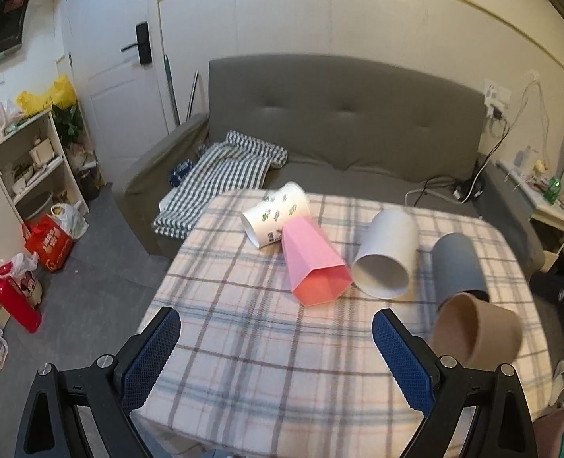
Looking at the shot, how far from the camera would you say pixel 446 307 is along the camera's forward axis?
210 millimetres

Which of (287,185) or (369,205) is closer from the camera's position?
(287,185)

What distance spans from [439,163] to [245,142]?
786mm

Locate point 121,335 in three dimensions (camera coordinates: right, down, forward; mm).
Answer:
(-589, 385, 691)

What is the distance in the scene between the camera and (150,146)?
1256 millimetres

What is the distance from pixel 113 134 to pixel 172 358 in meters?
1.625

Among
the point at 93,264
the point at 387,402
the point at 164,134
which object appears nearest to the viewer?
the point at 387,402

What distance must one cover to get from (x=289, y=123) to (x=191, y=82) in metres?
0.546

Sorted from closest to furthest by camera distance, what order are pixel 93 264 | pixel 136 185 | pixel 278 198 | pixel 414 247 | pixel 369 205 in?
pixel 414 247, pixel 278 198, pixel 369 205, pixel 136 185, pixel 93 264

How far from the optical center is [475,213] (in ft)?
2.372

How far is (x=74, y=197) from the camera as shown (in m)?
1.217

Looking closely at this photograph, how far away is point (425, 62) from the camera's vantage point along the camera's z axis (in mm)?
682

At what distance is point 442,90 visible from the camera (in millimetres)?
656

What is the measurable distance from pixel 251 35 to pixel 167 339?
1.107 m

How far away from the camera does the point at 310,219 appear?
12.11 inches

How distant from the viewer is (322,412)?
6.76 inches

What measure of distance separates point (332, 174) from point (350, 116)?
236mm

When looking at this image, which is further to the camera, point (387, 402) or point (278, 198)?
point (278, 198)

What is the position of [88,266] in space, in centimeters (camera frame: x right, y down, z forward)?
(-97.5, 17.5, 94.1)

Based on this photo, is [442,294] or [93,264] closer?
[442,294]

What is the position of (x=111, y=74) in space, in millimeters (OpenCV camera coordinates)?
(-985, -932, 955)

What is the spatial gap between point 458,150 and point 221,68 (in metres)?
1.009

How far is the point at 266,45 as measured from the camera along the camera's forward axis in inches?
31.63
